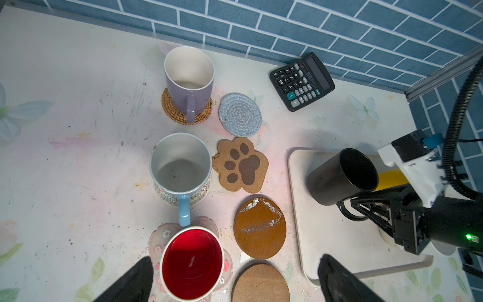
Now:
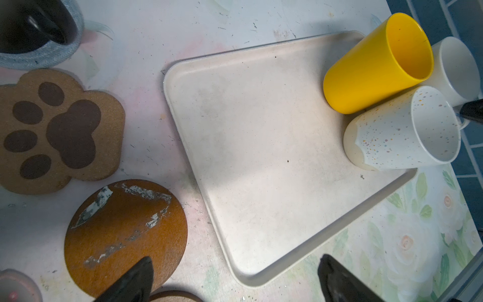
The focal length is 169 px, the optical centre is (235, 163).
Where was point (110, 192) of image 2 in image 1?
[258, 201]
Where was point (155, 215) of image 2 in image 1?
[273, 220]
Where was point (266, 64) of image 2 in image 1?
hidden
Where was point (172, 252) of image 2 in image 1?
[277, 243]
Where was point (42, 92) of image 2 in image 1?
[241, 147]
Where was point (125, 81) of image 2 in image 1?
[270, 150]
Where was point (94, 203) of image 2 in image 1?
[251, 203]
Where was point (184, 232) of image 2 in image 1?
[284, 236]
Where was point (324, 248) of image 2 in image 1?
hidden
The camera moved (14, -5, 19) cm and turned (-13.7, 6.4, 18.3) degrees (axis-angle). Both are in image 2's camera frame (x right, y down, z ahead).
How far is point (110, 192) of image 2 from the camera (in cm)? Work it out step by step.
Match in image 1: (258, 201)
Lens distortion: small
Corrected for the turn = (258, 201) rotated by (13.7, -6.4, -18.3) degrees = (243, 155)
Shift in x = 243 − 110 = 133 px
Pixels from centre = 243 − 235 = 8 px
Depth = (focal length × move right − pixels from centre × move ahead) ÷ shift = (169 × 14 − 8 × 19) ÷ 133 = (2366 − 152) ÷ 133 = 2214 ÷ 133 = 16.6 cm
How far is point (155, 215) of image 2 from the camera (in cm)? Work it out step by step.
Match in image 1: (273, 220)
Lens distortion: small
Corrected for the turn = (273, 220) rotated by (13.7, -6.4, -18.3) degrees = (261, 167)
Shift in x = 261 − 155 = 106 px
Pixels from centre = 261 − 235 = 26 px
Depth = (focal length × move right − pixels from centre × move ahead) ÷ shift = (169 × 14 − 26 × 19) ÷ 106 = (2366 − 494) ÷ 106 = 1872 ÷ 106 = 17.7 cm
